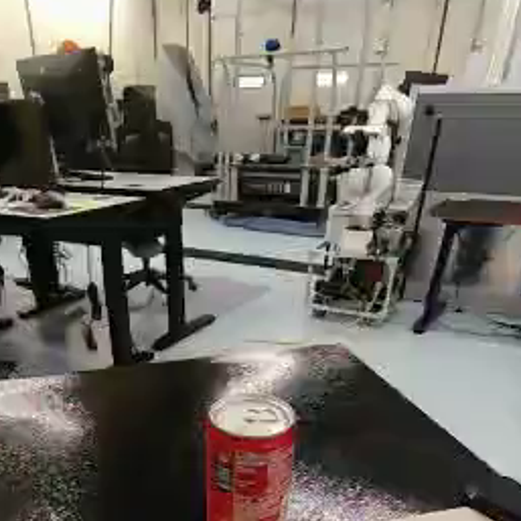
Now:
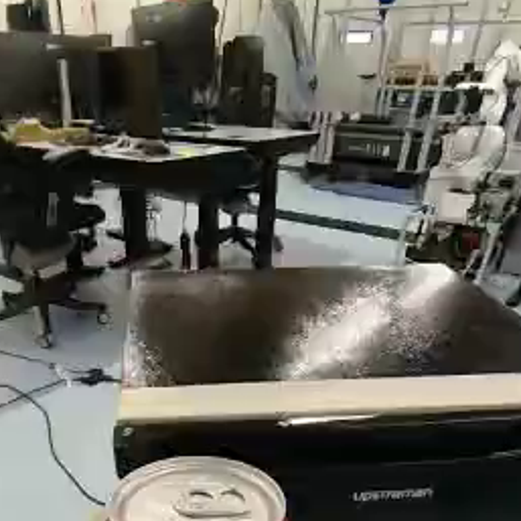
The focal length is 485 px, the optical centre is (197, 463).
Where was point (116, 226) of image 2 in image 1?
[22, 275]
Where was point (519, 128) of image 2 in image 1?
[406, 166]
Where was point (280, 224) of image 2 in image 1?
[193, 262]
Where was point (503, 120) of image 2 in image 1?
[390, 159]
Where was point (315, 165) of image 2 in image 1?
[222, 203]
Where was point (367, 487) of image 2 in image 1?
out of view
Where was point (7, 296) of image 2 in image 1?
out of view
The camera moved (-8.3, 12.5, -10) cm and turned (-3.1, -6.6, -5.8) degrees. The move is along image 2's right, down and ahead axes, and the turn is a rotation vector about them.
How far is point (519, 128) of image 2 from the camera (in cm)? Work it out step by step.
Same point in image 1: (406, 166)
Lens distortion: too large to triangulate
Depth by eye ≈ 275.6 cm
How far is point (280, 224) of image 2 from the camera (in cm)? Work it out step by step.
Same point in image 1: (193, 262)
Lens distortion: small
With the camera's turn undone = (193, 262) rotated by (3.1, 6.6, 5.8) degrees = (272, 232)
Parallax in x = 272 − 280 = -8 px, too small to triangulate
Depth by eye ≈ 414.8 cm
